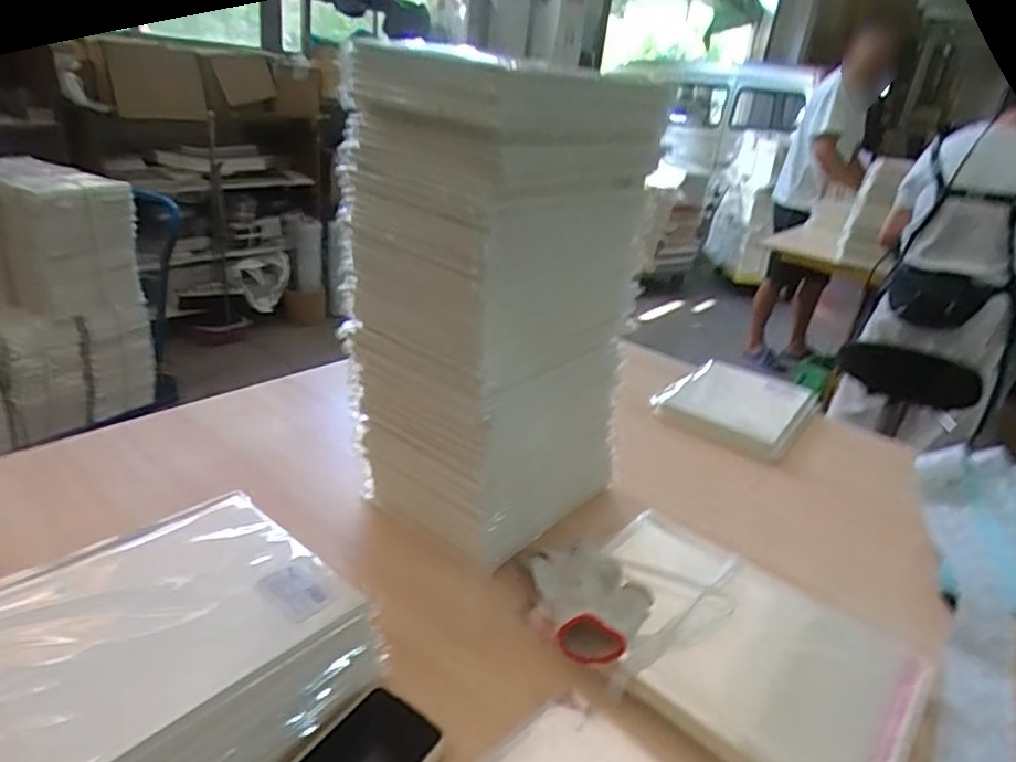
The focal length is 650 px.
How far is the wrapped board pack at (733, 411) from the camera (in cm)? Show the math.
Edge pixels: (650, 400), (817, 411)
Physical size ≈ 30.3 cm
Size in pixels = √((817 - 650)² + (411 - 400)²) = 167 px
Distance from the camera = focal length · physical size / size in pixels = 650 · 30.3 / 167 = 117.9 cm
